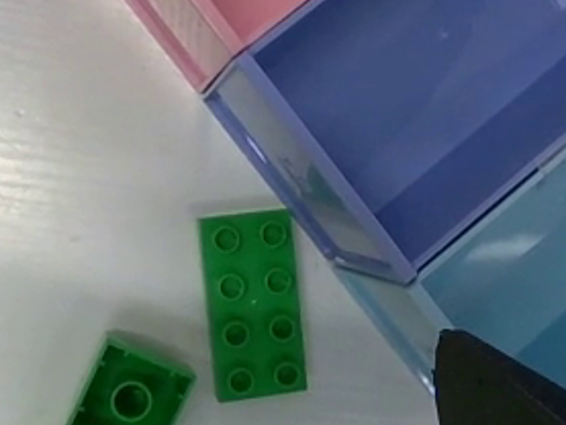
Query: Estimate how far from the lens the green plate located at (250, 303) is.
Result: I'd say 27.1 cm.
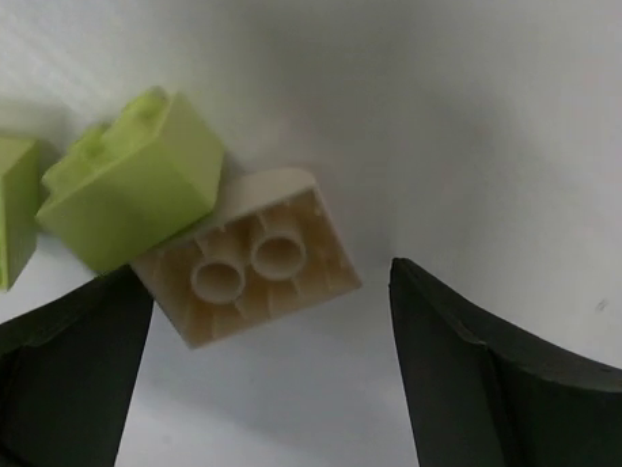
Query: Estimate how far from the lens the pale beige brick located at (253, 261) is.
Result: I'd say 12.1 cm.
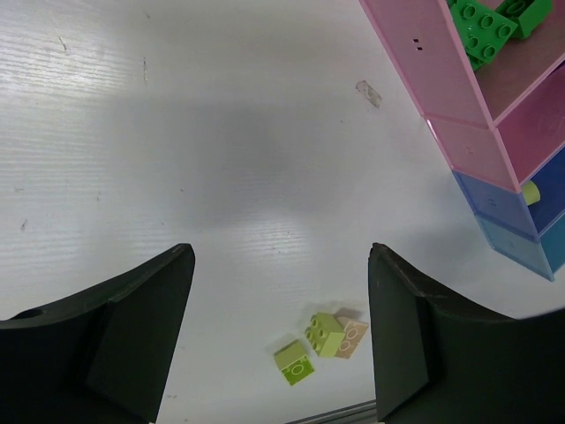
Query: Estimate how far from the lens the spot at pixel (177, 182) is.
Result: I'd say 25.9 cm.
